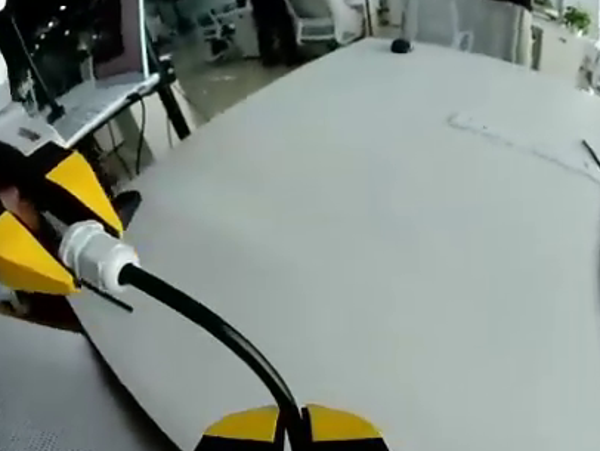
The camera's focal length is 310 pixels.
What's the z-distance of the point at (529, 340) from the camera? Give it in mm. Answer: Its depth is about 207 mm.
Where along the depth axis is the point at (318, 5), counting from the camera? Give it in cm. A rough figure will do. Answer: 217 cm, roughly.
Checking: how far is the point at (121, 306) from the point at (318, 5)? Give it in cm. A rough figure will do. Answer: ~272 cm
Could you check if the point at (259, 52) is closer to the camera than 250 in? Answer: yes
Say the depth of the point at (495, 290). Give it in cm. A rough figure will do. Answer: Depth: 25 cm.
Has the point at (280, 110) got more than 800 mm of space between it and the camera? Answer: no
